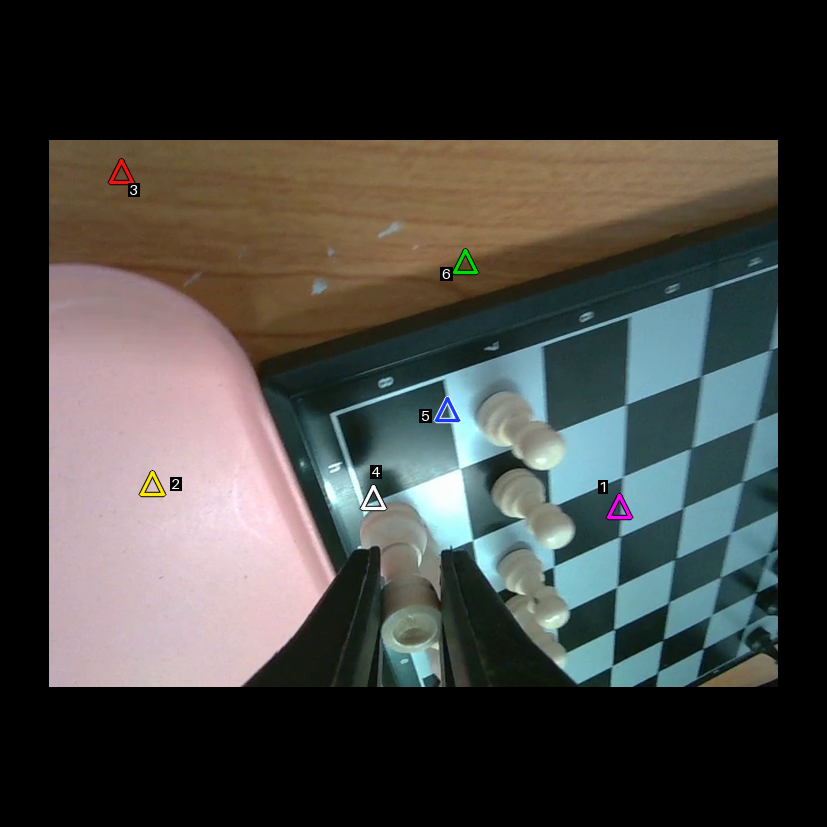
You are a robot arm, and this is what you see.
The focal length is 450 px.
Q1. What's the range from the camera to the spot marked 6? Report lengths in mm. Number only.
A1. 129

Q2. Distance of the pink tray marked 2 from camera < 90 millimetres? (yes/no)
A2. No.

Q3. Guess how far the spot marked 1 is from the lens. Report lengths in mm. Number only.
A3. 174

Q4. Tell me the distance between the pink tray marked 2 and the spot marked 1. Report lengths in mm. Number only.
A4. 163

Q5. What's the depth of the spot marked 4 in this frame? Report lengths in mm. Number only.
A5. 134

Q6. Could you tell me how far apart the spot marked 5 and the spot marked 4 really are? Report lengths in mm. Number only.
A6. 34

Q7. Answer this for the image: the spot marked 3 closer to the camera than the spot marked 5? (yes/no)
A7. Yes.

